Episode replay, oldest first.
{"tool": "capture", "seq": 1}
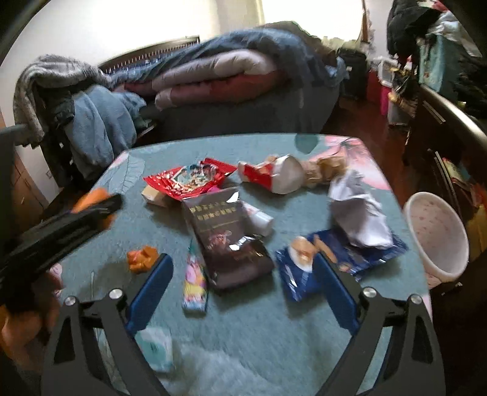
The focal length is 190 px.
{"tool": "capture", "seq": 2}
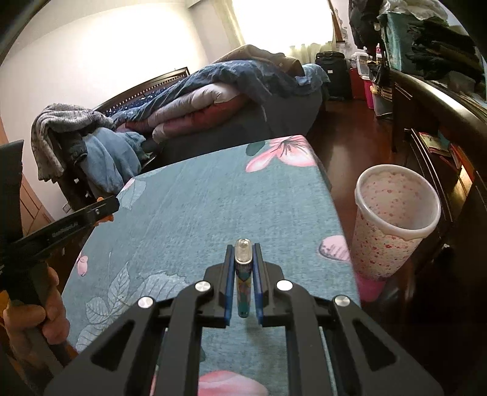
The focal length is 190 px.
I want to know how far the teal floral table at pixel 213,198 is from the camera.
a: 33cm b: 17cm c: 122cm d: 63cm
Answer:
a
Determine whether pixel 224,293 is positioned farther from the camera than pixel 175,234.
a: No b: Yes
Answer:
a
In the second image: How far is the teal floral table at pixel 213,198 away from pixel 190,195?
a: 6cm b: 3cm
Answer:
a
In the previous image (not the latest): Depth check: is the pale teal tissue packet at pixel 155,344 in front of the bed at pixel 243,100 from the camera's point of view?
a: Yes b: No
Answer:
a
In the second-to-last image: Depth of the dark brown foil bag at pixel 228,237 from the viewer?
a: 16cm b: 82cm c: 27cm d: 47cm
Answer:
a
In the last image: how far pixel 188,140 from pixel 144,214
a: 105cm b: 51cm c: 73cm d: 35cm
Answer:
b
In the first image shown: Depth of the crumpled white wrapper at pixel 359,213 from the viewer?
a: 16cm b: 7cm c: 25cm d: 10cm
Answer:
a
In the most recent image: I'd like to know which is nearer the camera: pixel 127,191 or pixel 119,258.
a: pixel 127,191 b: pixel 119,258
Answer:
b
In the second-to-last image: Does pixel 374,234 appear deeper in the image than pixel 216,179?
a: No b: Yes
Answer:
a
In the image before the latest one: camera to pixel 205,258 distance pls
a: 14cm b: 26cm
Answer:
a
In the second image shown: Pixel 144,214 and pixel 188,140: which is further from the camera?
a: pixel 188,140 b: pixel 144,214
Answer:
a
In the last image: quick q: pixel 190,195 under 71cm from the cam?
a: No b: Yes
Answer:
b
